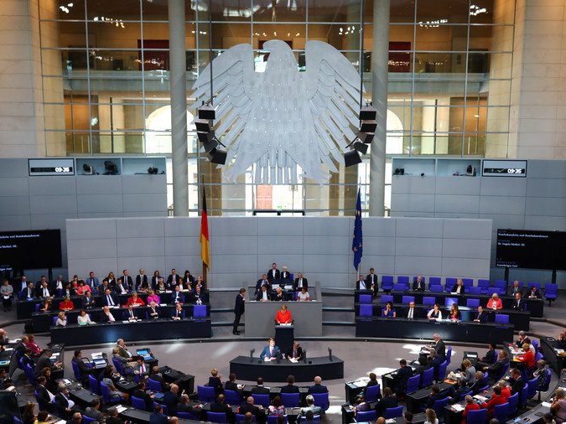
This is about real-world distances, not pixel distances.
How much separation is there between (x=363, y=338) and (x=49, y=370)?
8.27 meters

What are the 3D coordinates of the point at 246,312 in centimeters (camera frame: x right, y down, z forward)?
(-97, 271, 1663)

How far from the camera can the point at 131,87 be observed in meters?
23.2

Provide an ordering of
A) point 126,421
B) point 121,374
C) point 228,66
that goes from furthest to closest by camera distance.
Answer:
point 228,66
point 121,374
point 126,421

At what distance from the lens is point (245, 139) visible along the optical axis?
1871cm

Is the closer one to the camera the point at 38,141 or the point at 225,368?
the point at 225,368

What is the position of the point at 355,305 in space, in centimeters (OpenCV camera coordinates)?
(207, 269, 1769)

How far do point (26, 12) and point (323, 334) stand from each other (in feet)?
49.4

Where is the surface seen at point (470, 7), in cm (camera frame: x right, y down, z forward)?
(704, -768, 2303)

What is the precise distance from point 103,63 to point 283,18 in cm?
692

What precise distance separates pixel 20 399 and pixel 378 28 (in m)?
15.6

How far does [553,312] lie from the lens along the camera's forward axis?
62.3ft

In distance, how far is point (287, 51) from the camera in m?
17.4

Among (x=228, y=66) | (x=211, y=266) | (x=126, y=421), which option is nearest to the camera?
(x=126, y=421)

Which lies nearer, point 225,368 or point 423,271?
point 225,368

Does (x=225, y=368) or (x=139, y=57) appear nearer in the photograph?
(x=225, y=368)

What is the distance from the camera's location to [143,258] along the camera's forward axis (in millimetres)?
20272

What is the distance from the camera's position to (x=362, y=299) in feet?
60.5

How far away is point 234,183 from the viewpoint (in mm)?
23197

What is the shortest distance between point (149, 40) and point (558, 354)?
17.3 metres

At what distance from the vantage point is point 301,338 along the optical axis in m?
16.8

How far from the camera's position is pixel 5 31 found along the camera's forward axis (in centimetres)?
2145

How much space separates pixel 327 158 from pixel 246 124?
2.68 m
